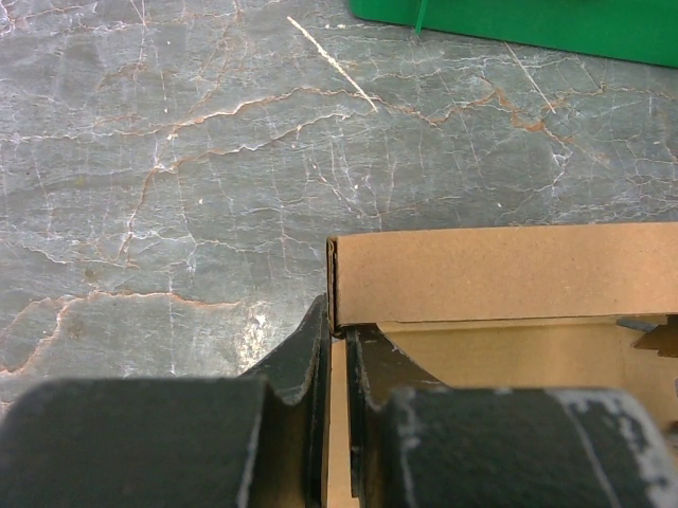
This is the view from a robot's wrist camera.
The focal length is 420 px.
- Does the point at (328, 276) appear closer to the camera than the point at (328, 147) in this picture?
A) No
B) Yes
- B
- How far is the point at (270, 296) from me, looking through this camera?
A) 113 mm
B) 321 mm
C) 190 mm
- C
- Which is the more distant of the point at (409, 69) and the point at (411, 377)?
A) the point at (409, 69)
B) the point at (411, 377)
- A
- Can you tell how far the point at (637, 341) is from the camera?
A) 183 mm
B) 335 mm
- A
- Estimate the real-world distance between the point at (63, 325) and the point at (328, 276).
A) 226 mm
B) 342 mm
C) 149 mm
- C
- how far away is the point at (637, 341) from the point at (411, 377)
A) 101 mm
B) 158 mm
- B
